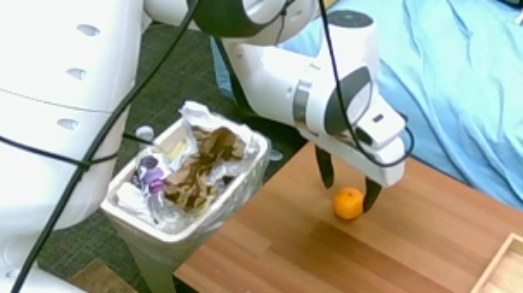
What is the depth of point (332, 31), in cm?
92.9
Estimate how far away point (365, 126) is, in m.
1.010
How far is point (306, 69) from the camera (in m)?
0.918
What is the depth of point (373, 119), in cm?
101.8
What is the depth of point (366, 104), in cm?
94.0
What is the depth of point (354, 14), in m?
0.958
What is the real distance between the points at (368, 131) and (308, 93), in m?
0.141
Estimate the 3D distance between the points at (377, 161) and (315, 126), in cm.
16.6
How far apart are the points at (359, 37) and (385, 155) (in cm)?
18.9
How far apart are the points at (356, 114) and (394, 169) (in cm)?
16.1
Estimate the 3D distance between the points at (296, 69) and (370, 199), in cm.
30.6
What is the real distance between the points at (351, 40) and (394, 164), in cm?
21.4
